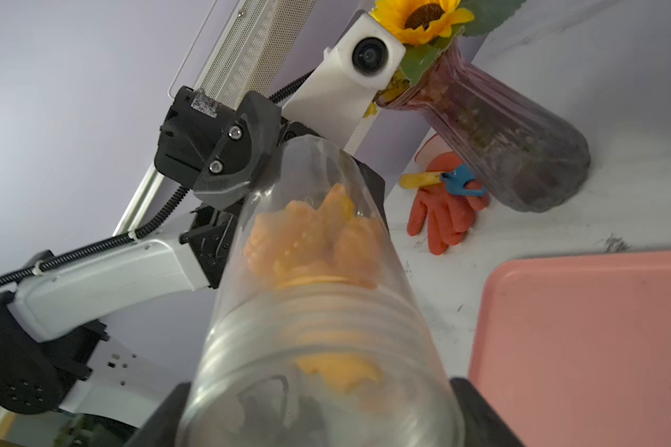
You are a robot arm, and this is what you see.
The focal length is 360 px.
The left-right offset of the sunflower located at (422, 11) with respect to the end effector is 85 millimetres right.
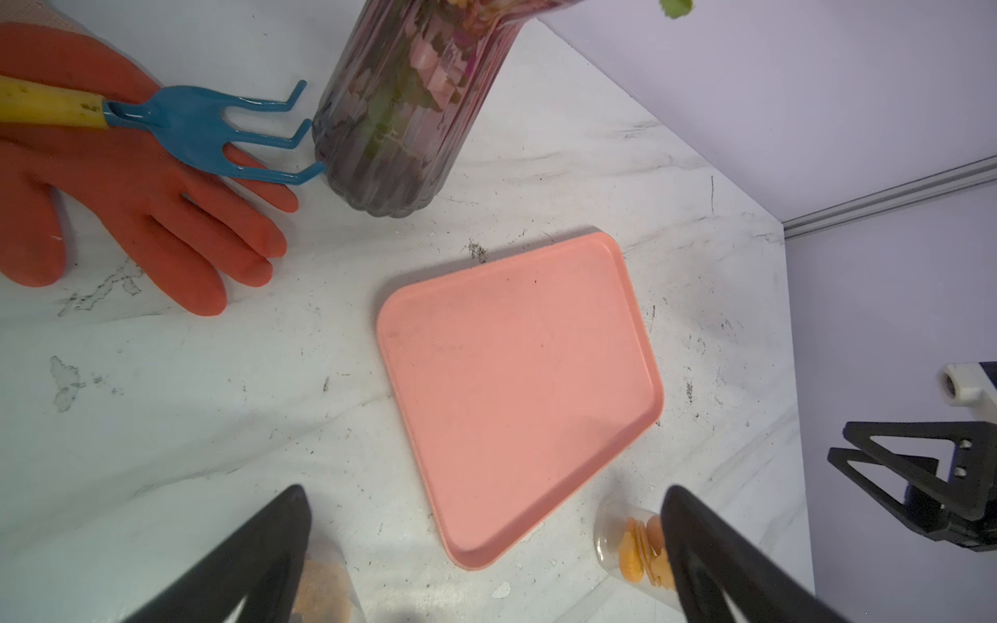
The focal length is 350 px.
The left-right offset of the orange glove located at (134, 204) with respect to the end effector is 204 millimetres left.
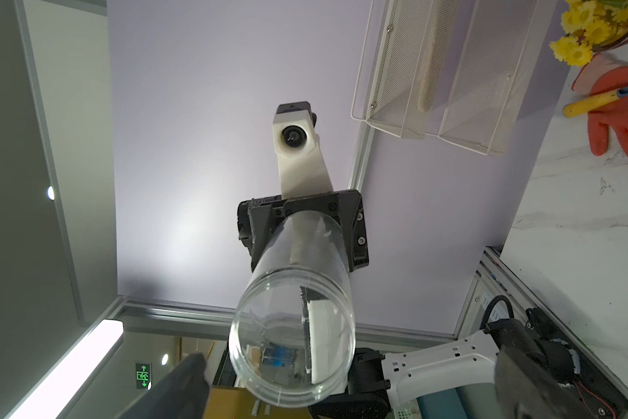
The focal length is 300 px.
The left-right offset of the jar located at (291, 341) with respect to the end effector is 29 millimetres left.
